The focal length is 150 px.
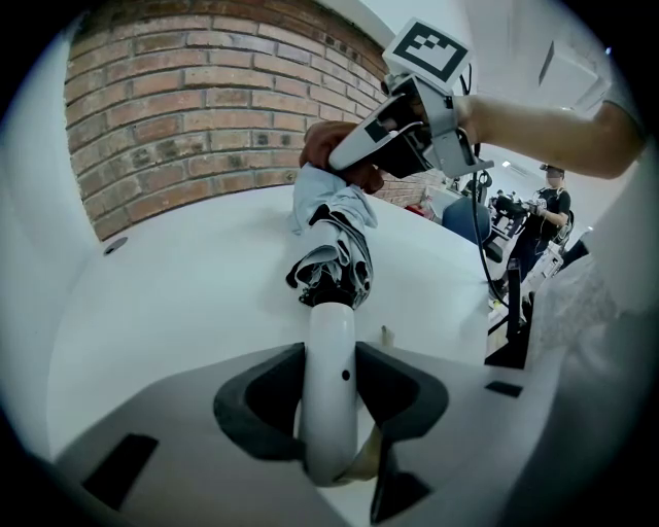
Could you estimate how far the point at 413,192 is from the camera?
1449 mm

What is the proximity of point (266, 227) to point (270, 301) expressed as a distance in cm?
15.6

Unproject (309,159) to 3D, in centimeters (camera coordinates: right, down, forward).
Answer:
(-2.5, -13.8, 17.8)

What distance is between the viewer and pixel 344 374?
8.2cm

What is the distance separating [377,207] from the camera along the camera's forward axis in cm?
42.0

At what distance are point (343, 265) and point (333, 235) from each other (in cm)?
2.4

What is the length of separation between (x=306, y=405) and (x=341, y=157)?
22.1 centimetres

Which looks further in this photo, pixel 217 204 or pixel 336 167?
pixel 217 204

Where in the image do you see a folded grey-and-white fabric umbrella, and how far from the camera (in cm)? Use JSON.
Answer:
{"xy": [332, 341], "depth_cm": 9.2}

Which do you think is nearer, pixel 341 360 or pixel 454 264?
pixel 341 360

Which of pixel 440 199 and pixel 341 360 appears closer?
pixel 341 360

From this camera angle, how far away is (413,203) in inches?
62.81

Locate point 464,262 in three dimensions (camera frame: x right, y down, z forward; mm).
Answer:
(262, -5, 244)

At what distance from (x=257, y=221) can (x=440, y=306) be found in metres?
0.313

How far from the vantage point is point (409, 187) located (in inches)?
51.27

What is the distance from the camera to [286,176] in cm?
49.1

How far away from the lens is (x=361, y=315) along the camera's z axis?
0.143 meters

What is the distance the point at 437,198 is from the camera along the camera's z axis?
1.601 metres
